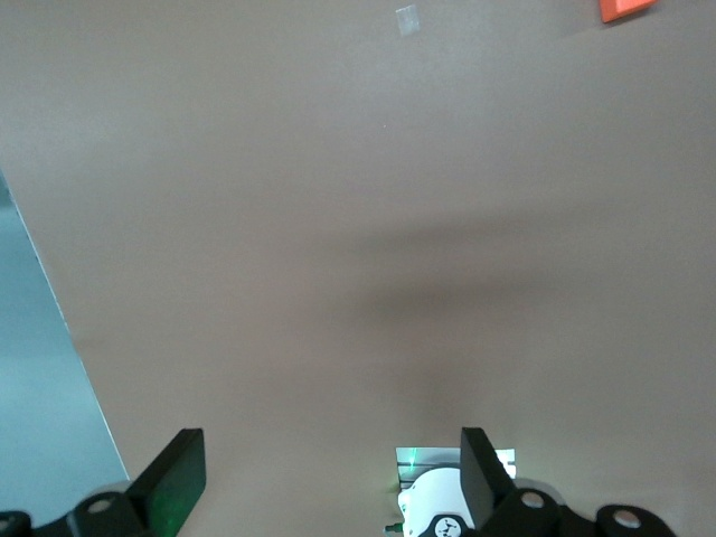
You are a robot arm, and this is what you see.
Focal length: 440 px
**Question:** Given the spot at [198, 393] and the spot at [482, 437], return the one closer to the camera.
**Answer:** spot at [482, 437]

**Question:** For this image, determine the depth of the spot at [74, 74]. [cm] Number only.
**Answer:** 63.2

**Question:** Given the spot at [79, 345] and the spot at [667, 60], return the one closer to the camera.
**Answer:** spot at [667, 60]

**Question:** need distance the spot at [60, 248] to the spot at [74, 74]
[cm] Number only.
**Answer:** 29.0

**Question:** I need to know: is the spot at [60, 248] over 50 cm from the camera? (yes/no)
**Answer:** yes

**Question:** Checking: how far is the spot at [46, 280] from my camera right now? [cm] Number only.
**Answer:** 82.5

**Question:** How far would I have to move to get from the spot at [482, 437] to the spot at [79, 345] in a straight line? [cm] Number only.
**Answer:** 88.1

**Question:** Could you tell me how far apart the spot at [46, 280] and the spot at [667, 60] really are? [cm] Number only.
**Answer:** 104.3

